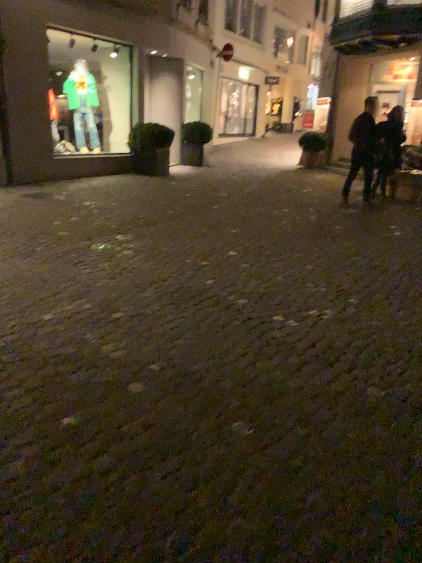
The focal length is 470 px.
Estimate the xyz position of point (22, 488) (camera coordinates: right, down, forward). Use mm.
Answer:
(-686, 776, 1699)

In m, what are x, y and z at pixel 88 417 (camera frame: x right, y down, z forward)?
(-0.55, 0.64, 2.11)

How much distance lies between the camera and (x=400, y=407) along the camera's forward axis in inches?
91.6

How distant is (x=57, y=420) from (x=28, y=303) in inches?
59.2

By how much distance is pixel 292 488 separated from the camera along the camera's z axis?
1771mm

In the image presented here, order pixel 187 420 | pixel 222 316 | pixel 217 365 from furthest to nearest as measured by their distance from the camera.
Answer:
pixel 222 316 → pixel 217 365 → pixel 187 420

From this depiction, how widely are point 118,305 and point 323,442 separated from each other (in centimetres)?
184

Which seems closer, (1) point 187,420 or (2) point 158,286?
(1) point 187,420

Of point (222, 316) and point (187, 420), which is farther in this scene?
point (222, 316)

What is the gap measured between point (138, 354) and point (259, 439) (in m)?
0.95

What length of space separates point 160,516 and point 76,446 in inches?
20.0

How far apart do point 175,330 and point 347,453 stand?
4.59 ft

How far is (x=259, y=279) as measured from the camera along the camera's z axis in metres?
4.15

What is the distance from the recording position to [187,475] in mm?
1814

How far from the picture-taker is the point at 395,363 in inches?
109

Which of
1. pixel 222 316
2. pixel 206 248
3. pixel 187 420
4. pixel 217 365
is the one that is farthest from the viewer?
pixel 206 248

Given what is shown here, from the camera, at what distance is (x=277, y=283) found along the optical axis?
409 cm

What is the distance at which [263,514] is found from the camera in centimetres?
164

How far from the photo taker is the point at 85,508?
5.37 feet

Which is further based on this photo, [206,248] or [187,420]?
[206,248]

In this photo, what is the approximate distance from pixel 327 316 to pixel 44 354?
2.00 meters

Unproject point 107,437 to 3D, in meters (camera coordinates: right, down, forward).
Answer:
(-0.44, 0.69, 1.99)

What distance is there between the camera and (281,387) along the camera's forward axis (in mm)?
2471
